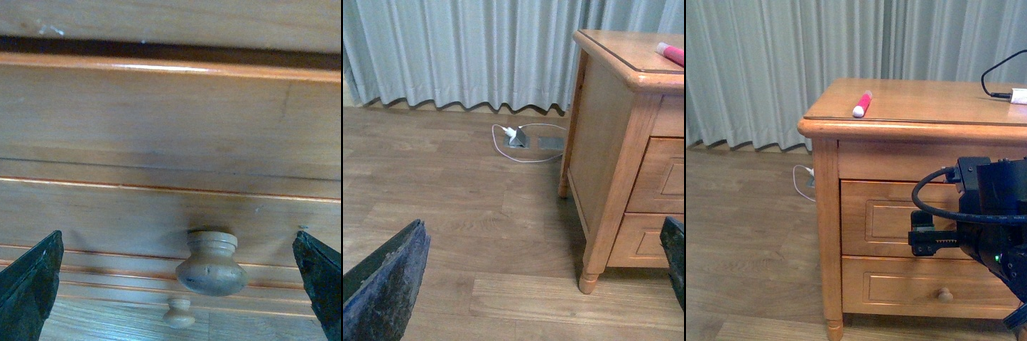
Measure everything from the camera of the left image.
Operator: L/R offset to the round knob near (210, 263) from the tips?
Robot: 12 millimetres to the right.
